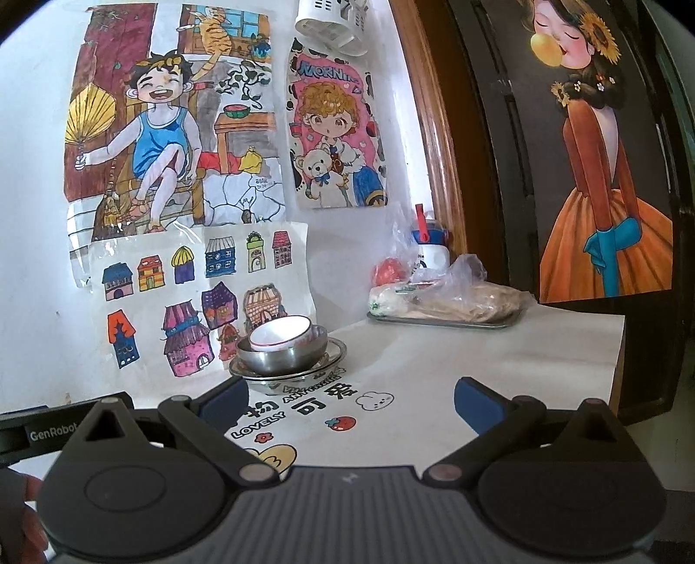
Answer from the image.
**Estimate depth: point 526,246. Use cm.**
~84.4 cm

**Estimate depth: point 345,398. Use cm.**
~36.7 cm

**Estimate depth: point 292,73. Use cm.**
~52.5 cm

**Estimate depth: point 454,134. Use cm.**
~67.6 cm

